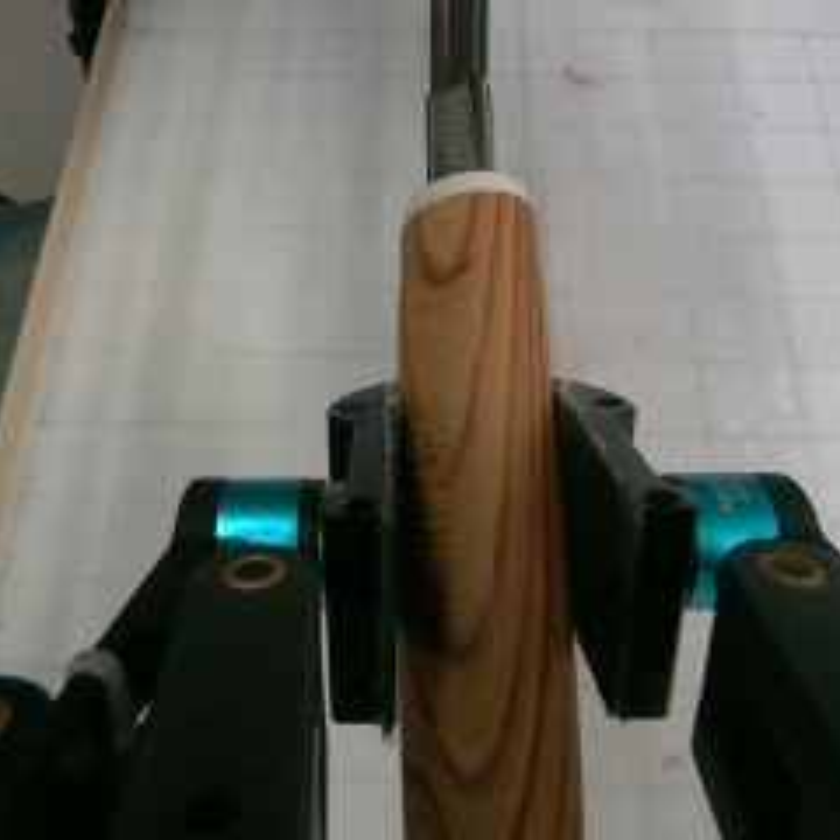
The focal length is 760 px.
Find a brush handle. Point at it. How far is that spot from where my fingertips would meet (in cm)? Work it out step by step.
Where the fingertips would meet: pixel (455, 463), depth ≈ 11.2 cm
Brush handle: pixel (491, 743), depth ≈ 7.2 cm
Ahead = object depth - fingertip depth = 7.2 - 11.2 = -4.0 cm
Right of the fingertips ≈ 0.0 cm
Down from the fingertips ≈ 2.4 cm
Straight-line distance = √(ahead² + right² + down²) = √((-4.0)² + 0.0² + 2.4²) = 4.7 cm
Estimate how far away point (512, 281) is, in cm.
8.7
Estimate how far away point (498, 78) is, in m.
0.233
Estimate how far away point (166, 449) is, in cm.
18.6
